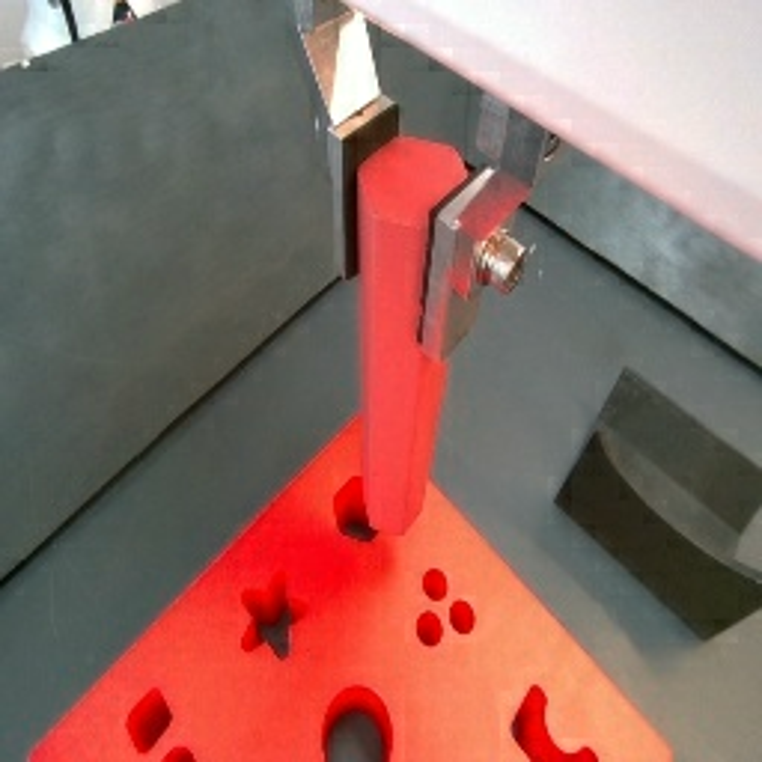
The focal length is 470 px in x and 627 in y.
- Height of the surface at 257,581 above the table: 4.9 cm
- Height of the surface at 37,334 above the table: 7.7 cm
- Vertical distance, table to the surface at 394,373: 19.3 cm
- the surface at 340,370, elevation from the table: 0.0 cm
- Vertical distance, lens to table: 31.3 cm
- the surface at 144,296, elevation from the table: 6.4 cm
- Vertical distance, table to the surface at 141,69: 14.6 cm
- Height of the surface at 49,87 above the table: 15.3 cm
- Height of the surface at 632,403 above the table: 2.6 cm
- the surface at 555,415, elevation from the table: 0.0 cm
